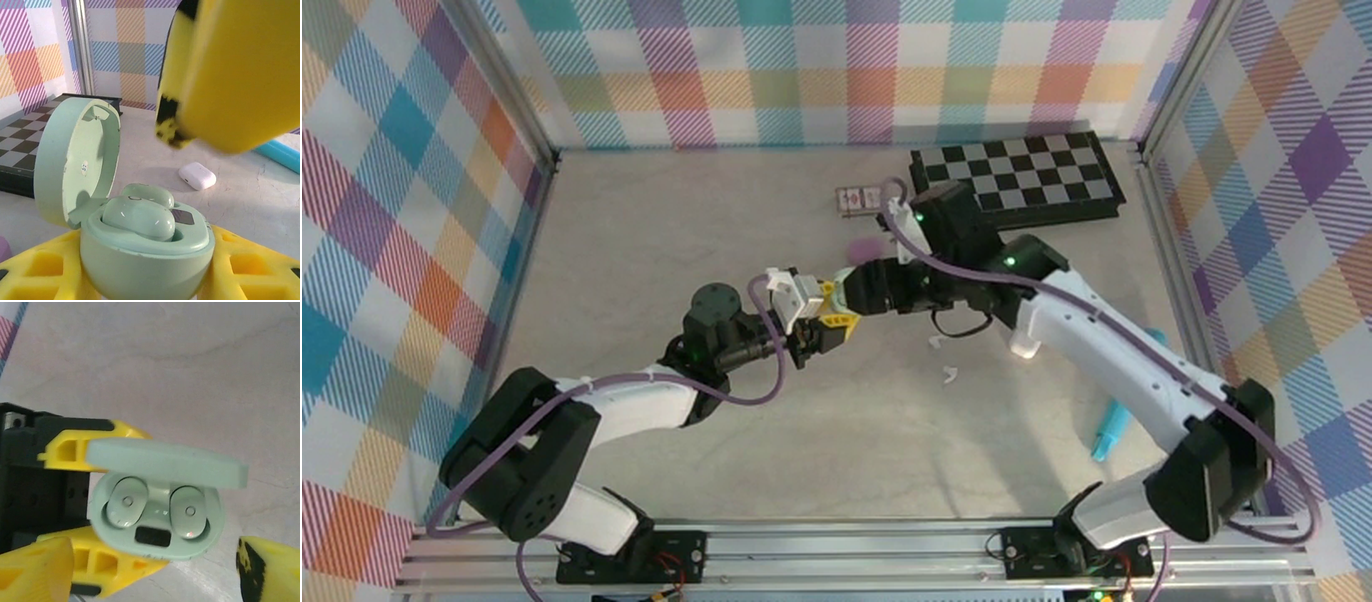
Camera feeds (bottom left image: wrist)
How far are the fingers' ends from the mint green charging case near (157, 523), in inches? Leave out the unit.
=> 0.9
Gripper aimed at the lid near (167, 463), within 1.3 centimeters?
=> No.
